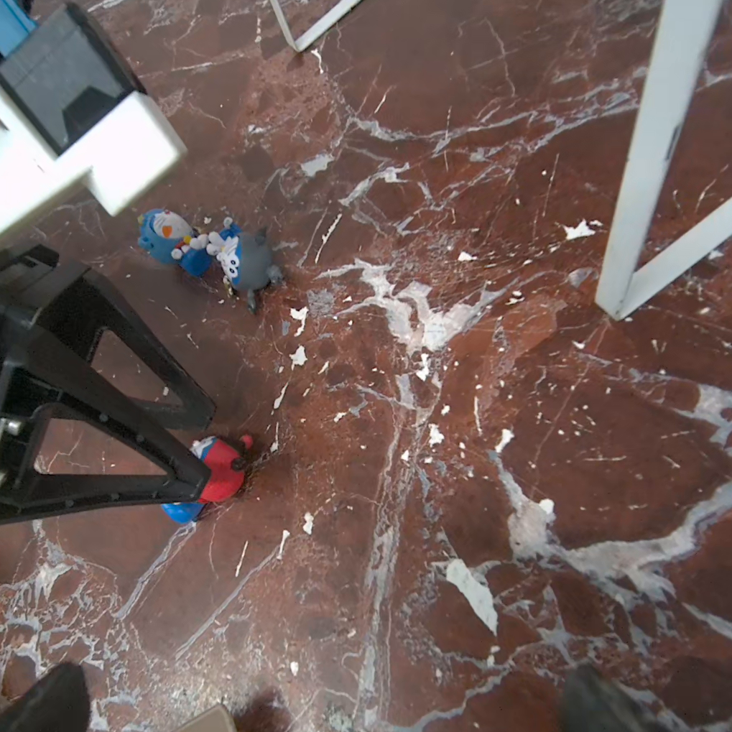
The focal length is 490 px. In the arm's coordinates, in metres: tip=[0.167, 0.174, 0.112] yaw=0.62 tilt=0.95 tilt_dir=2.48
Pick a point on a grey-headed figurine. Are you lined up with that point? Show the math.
Grey-headed figurine: at (253, 259)
Where the gripper would land, going straight down: (418, 663)
Offset right in the picture: about -0.065 m
Offset up in the picture: about 0.182 m
Picture right, in the arm's axes = (cos(yaw), sin(yaw)) = (cos(0.62), sin(0.62)) = (0.814, 0.581)
Picture up, in the arm's axes = (-sin(yaw), cos(yaw)) = (-0.581, 0.814)
Move = offset right * picture right + offset up * picture up = -0.065 * (0.814, 0.581) + 0.182 * (-0.581, 0.814) = (-0.159, 0.110) m
New position = tip + move = (0.167, 0.174) + (-0.159, 0.110) = (0.008, 0.284) m
Distance to move = sqrt((-0.159)^2 + 0.110^2) = 0.193 m
Lined up (within 0.02 m)? 0.193 >= 0.02, so no
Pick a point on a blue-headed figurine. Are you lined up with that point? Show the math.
Blue-headed figurine: at (168, 232)
Where the gripper would land, going straight down: (418, 663)
Offset right in the picture: about -0.123 m
Offset up in the picture: about 0.217 m
Picture right, in the arm's axes = (cos(yaw), sin(yaw)) = (cos(0.62), sin(0.62)) = (0.814, 0.581)
Picture up, in the arm's axes = (-sin(yaw), cos(yaw)) = (-0.581, 0.814)
Move = offset right * picture right + offset up * picture up = -0.123 * (0.814, 0.581) + 0.217 * (-0.581, 0.814) = (-0.226, 0.105) m
New position = tip + move = (0.167, 0.174) + (-0.226, 0.105) = (-0.059, 0.279) m
Distance to move = sqrt((-0.226)^2 + 0.105^2) = 0.249 m
Lined up (within 0.02 m)? 0.249 >= 0.02, so no
